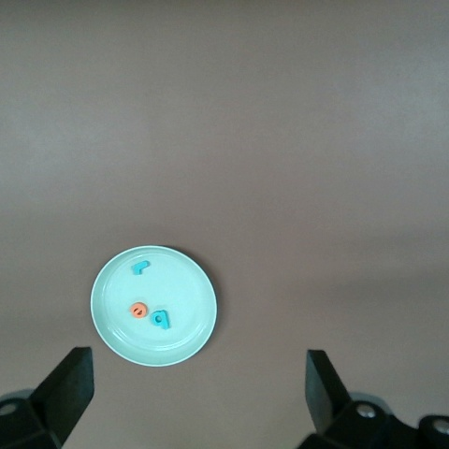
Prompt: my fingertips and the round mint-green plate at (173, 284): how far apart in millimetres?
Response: About 422 mm

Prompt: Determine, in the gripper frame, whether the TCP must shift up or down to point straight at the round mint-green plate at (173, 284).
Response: Down

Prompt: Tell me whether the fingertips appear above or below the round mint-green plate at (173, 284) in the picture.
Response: Below

